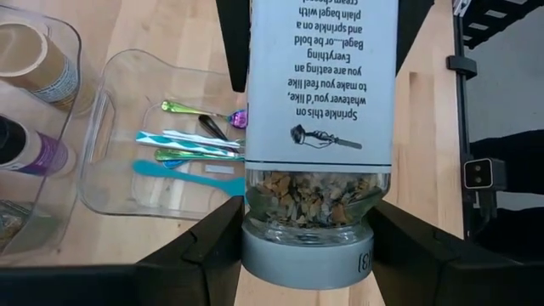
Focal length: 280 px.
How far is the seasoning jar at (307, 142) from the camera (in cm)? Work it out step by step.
Real size ≈ 4.0 cm
Edges: (246, 140), (391, 146)
Size in the image = sqrt((391 - 246)^2 + (146 - 140)^2) = 145 px
Depth = focal length * real size / size in the image = 280 * 4.0 / 145 = 7.7 cm
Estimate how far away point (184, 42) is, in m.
0.407
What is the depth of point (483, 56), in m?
1.620
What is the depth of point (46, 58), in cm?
25.8
